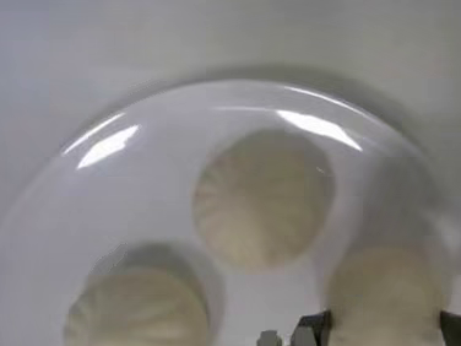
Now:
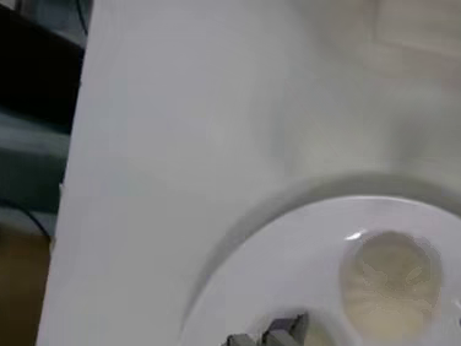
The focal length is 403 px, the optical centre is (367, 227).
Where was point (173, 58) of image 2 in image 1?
out of view
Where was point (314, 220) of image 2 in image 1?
[153, 125]
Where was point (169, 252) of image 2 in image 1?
out of view
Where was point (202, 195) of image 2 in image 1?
[15, 113]
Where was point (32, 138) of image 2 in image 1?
out of view
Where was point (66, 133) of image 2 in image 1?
out of view
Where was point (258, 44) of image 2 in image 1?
out of view
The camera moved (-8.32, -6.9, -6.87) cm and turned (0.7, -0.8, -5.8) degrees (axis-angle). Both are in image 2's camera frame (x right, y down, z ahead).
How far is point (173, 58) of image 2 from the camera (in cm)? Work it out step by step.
Same point in image 1: out of view, so can't triangulate
Depth: about 34.4 cm
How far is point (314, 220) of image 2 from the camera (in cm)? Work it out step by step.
Same point in image 1: (153, 125)
Lens distortion: small
Without the rotation = (153, 125) rotated by (-0.7, 0.8, 5.8) degrees = (172, 110)
Parallax in x = 172 - 314 = -142 px
Pixels from centre = 172 - 367 = -195 px
Depth = (focal length * move right - pixels from centre * move ahead) / parallax = (403 * (-8.32) - (-195) * (-6.87)) / (-142) = (-3352.96 - 1339.65) / (-142) = -4692.61 / (-142) = 33.0 cm
